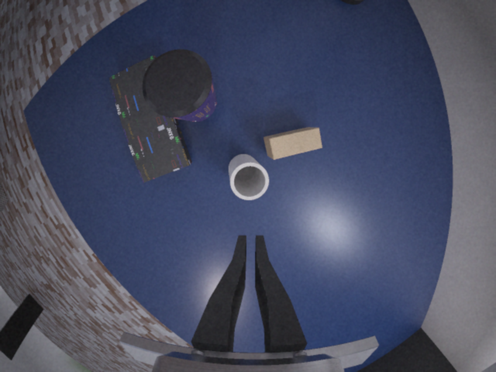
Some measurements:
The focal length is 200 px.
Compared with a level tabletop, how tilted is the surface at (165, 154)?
0 deg
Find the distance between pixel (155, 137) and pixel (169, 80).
12.6 cm
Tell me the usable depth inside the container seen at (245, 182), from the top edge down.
6.6 cm
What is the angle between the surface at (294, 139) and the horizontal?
0 deg
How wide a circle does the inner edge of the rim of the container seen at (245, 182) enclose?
3.4 cm
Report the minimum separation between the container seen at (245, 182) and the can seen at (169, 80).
6.4 cm
